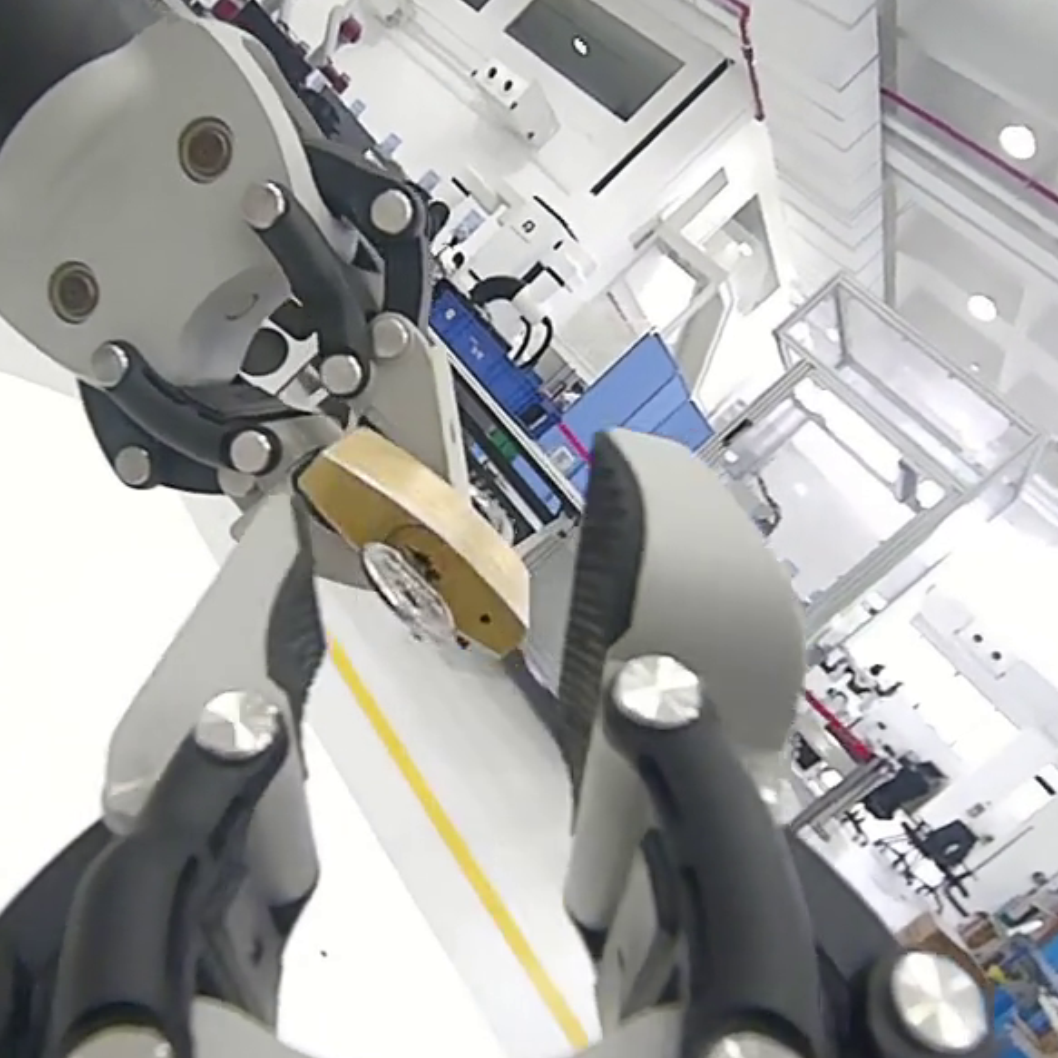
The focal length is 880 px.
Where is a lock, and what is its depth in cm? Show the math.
Location: (414, 529)
Endpoints: (334, 442), (514, 652)
Span in the image = √((514 - 334)² + (652 - 442)²) = 277 px
Physical span ≈ 4.7 cm
Depth = focal length × physical span / span in the image = 880 × 4.7 / 277 = 14.9 cm
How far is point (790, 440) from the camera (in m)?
3.595
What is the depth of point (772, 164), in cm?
603.0
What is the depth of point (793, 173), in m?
5.818
